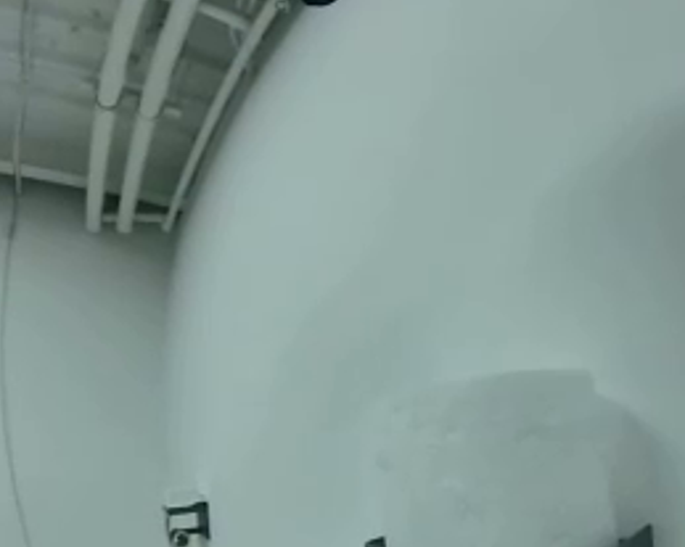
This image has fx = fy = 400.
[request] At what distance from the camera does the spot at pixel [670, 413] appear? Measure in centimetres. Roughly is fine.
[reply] 15
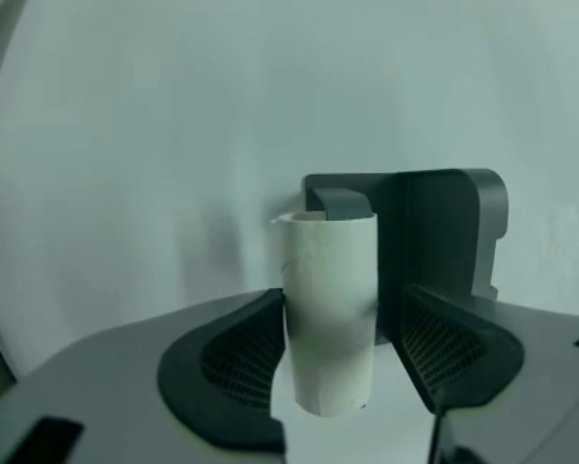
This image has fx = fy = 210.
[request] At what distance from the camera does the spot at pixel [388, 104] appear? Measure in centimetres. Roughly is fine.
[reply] 14
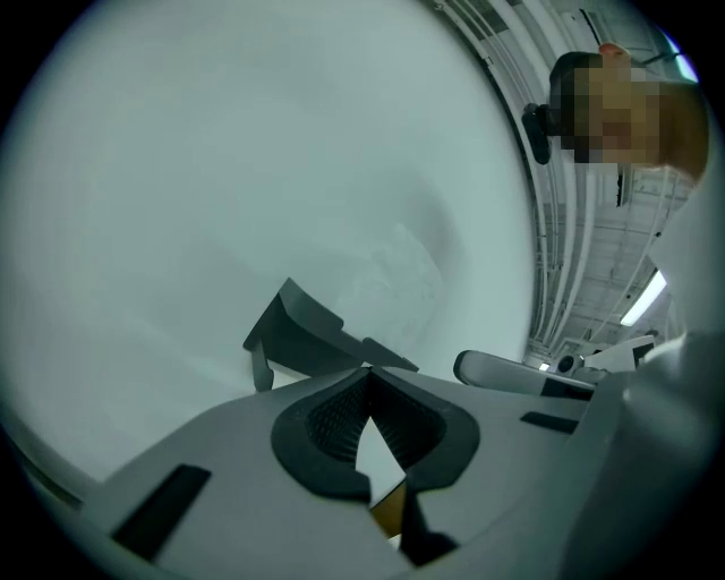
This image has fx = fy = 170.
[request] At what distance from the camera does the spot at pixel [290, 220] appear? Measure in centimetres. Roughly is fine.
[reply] 17
